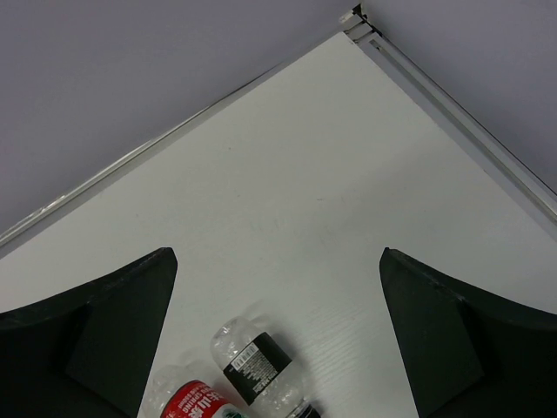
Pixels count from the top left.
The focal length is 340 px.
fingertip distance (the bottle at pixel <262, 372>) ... 23.6 centimeters.
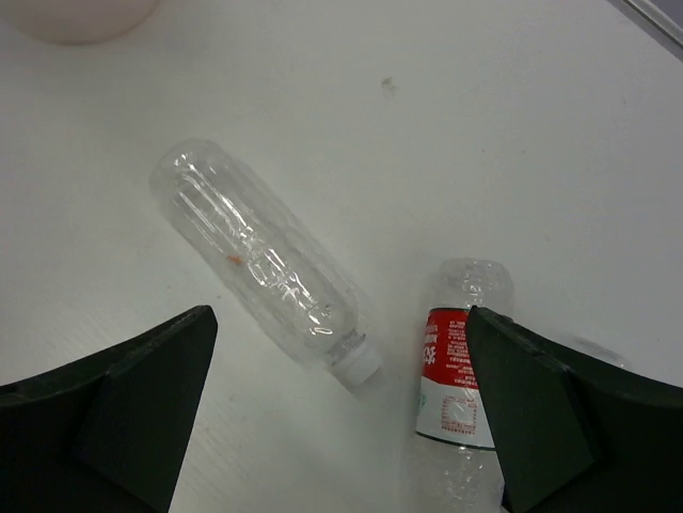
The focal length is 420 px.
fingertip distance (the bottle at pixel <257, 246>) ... 20.5 centimeters.
